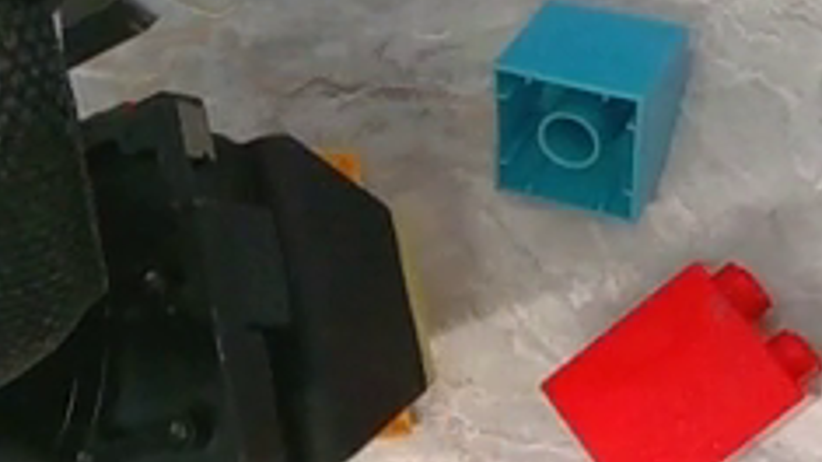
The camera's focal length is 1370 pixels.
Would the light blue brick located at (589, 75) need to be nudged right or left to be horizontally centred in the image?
Left

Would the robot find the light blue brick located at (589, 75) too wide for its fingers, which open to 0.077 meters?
No

